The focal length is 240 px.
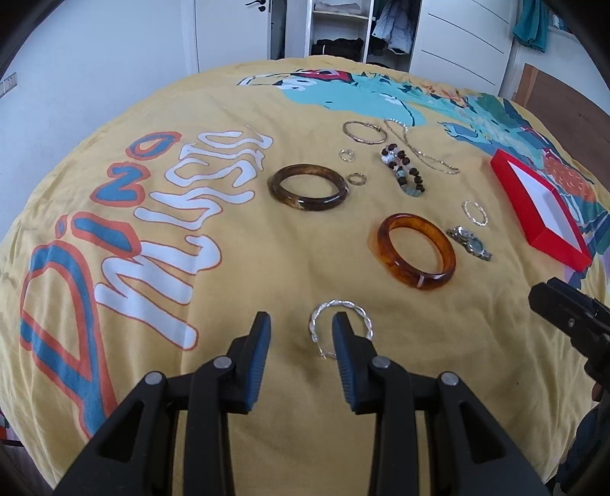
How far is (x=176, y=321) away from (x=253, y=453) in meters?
0.091

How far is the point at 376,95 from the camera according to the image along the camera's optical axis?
0.466 metres

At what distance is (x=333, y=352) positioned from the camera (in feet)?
0.421

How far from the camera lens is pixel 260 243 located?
0.162 metres

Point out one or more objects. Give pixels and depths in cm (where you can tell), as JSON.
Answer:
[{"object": "dark brown bangle", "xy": [308, 187]}, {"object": "bead bracelet", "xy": [405, 170]}, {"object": "twisted silver bracelet", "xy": [313, 323]}, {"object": "silver watch", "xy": [470, 242], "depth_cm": 19.5}, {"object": "amber bangle", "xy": [416, 251]}, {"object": "thin chain", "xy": [418, 152]}]

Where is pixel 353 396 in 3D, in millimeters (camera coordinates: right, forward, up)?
(17, 67, -46)

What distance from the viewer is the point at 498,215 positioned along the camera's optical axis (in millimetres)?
229

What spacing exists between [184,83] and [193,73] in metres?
1.604

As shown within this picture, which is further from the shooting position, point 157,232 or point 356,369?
point 157,232

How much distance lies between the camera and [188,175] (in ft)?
0.697

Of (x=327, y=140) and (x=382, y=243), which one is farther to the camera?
(x=327, y=140)

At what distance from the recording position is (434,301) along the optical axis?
0.154 metres

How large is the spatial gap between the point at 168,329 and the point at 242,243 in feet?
0.253

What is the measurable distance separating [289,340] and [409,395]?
0.268 feet

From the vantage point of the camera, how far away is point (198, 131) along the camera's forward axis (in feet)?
0.934

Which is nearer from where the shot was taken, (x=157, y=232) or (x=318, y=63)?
(x=157, y=232)

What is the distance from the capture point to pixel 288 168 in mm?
239

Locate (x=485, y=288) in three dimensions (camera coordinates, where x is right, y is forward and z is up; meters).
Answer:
(0.166, 0.164, -0.028)
